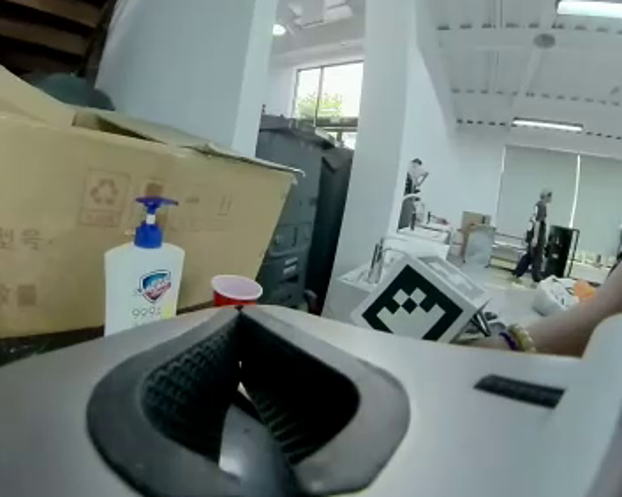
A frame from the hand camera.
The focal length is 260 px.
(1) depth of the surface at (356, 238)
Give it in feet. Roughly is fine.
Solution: 5
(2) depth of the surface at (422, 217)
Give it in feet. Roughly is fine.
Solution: 14
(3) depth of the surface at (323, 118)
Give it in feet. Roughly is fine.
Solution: 16
